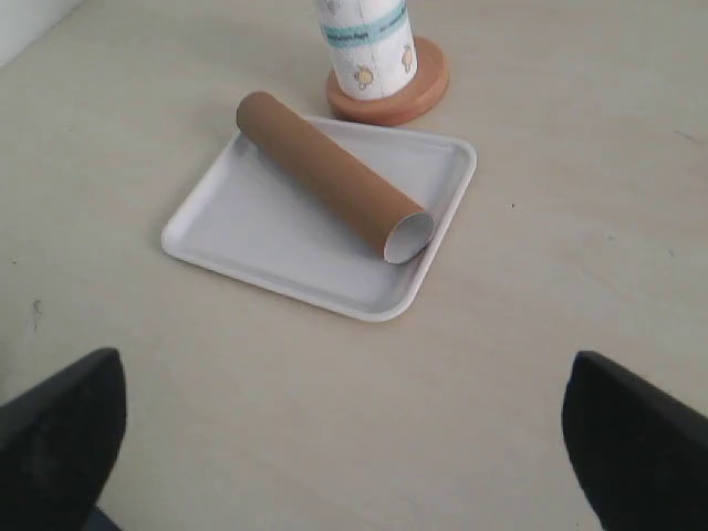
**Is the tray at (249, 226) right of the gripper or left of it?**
left

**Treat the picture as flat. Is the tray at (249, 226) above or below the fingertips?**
above

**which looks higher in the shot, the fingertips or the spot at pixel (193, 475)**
the fingertips

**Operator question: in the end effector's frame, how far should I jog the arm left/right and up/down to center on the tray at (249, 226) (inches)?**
3.6 inches left, 3.6 inches down

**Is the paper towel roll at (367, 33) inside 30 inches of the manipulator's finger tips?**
yes

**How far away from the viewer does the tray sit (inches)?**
approximately 20.1 inches

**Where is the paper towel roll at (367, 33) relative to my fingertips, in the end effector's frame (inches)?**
0.8 inches right, 3.0 inches up, 16.7 inches forward

